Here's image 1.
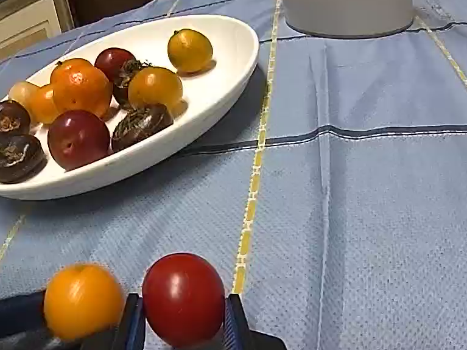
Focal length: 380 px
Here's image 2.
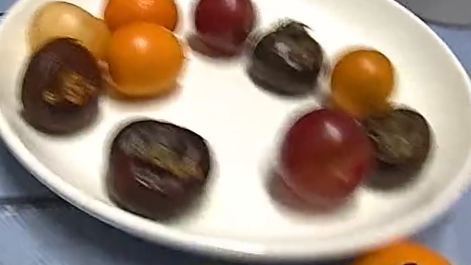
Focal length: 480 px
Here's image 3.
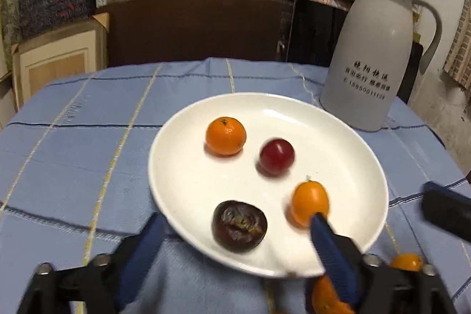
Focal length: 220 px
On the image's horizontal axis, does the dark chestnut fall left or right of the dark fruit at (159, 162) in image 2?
right
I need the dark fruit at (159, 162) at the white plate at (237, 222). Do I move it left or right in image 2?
right
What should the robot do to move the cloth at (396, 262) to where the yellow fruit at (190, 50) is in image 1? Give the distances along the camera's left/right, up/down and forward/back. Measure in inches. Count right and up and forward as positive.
[-3, +6, +5]
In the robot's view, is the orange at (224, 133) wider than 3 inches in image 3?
no
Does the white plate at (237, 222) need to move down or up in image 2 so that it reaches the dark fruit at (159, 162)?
up
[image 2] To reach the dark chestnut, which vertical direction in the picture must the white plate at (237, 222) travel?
up
